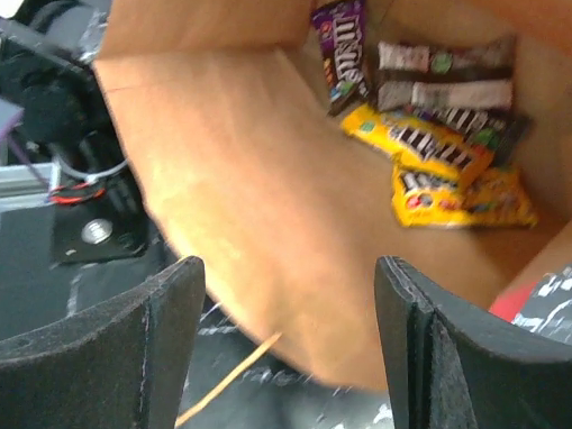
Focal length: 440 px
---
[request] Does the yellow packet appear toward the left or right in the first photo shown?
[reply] Right.
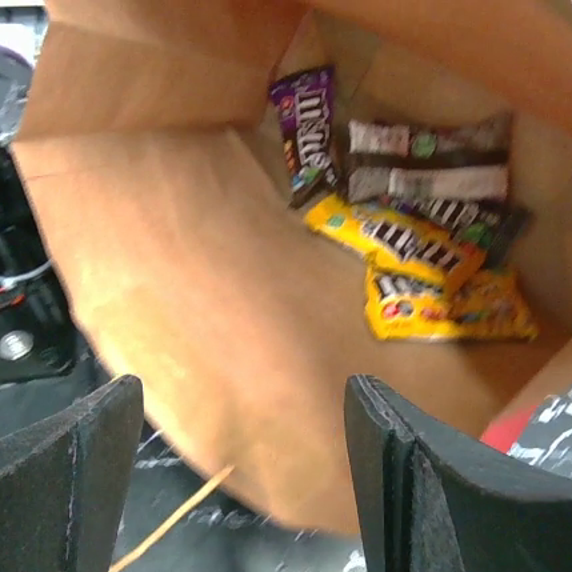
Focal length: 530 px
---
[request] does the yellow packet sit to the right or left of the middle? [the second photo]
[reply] Right.
